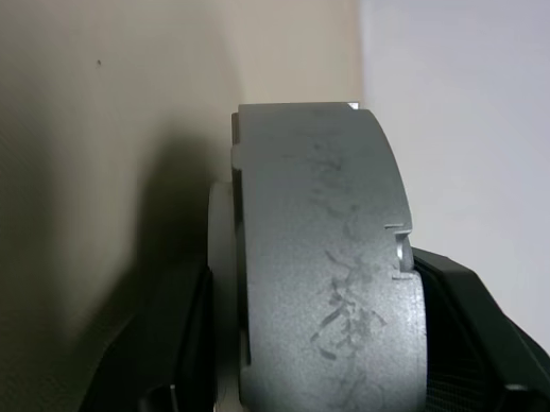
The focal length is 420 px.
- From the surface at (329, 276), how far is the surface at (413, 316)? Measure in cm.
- 1.5 centimeters or so.
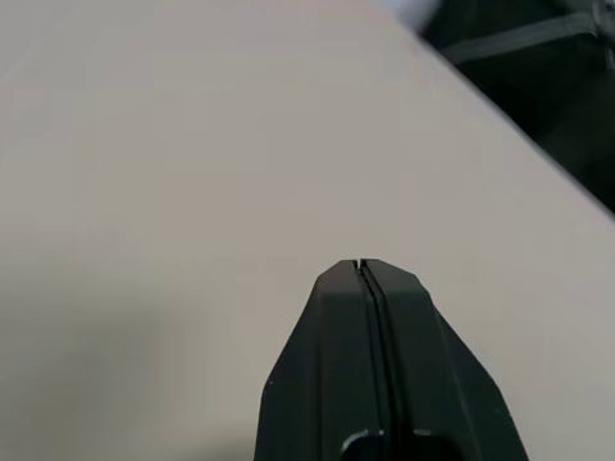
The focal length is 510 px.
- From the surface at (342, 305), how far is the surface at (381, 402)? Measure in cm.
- 1.6 centimeters or so.
